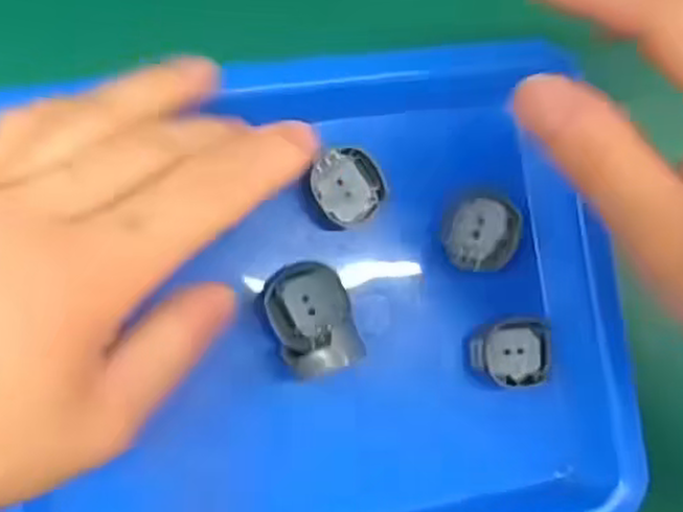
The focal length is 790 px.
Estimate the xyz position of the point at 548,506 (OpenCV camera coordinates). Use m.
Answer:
(0.072, 0.088, 0.282)

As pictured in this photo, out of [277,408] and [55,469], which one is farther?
[277,408]

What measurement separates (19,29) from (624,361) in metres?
0.306

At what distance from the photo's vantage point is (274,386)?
0.292 m

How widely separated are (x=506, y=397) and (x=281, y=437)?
0.275ft

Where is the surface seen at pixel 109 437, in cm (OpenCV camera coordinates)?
(-5.9, 4.6, 19.6)

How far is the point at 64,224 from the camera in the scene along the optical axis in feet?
0.589

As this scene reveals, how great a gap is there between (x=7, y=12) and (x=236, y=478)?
246 mm

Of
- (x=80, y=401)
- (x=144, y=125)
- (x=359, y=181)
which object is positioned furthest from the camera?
(x=359, y=181)

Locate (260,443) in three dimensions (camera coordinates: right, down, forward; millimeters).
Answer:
(-30, 69, 289)

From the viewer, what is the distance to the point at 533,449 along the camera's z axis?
0.289 meters

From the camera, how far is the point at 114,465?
26.3 cm

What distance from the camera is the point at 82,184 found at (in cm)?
19.0

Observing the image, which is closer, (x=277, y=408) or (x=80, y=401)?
(x=80, y=401)

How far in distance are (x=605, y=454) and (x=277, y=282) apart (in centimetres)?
12.8

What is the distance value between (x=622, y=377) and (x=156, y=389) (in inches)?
6.49

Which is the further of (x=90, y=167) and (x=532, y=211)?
(x=532, y=211)

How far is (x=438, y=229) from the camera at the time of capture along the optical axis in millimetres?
292

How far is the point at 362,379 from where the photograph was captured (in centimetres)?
29.8

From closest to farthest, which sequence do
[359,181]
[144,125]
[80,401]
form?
[80,401] < [144,125] < [359,181]

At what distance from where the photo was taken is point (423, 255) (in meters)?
0.294

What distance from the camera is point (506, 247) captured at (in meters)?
0.288
